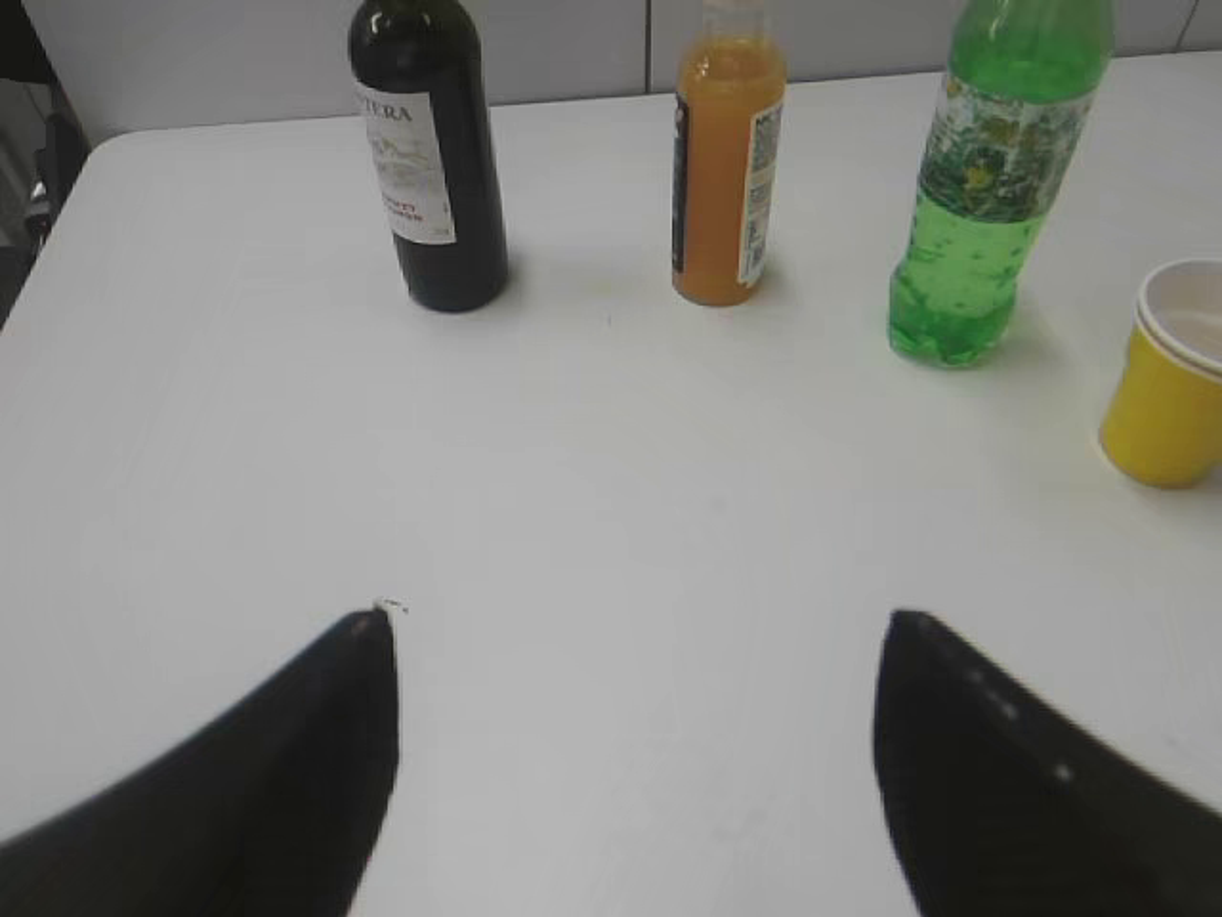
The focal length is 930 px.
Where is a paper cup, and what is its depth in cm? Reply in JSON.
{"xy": [1165, 394], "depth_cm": 38.0}
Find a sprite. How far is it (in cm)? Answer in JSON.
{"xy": [984, 190], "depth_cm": 38.2}
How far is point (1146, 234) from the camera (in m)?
0.55
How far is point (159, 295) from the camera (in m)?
0.52
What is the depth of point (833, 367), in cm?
48.0
